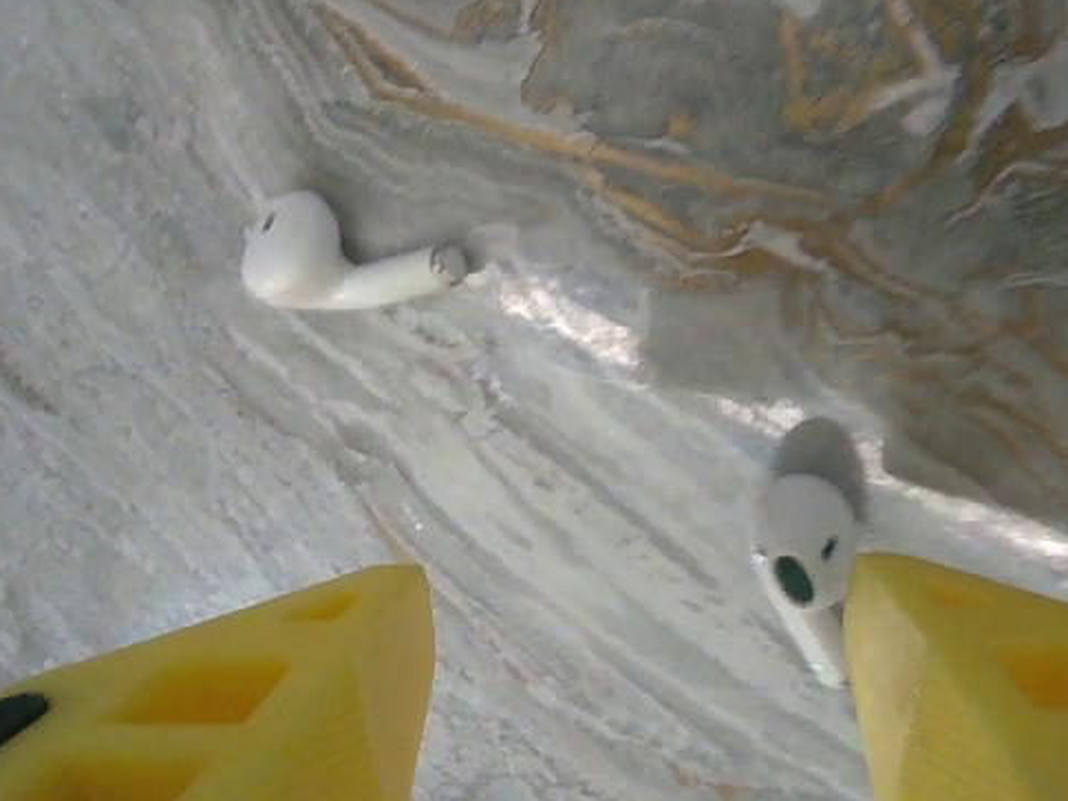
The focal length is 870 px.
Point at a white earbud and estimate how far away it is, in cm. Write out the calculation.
Pixel: (296, 268)
Edges: (248, 232), (418, 295)
Size in pixels = √((418 - 248)² + (295 - 232)²) = 181 px
Physical size ≈ 2.6 cm
Depth = focal length · physical size / size in pixels = 870 · 2.6 / 181 = 12.5 cm
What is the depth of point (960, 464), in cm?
10.3
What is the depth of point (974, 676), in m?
0.065
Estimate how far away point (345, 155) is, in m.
0.123
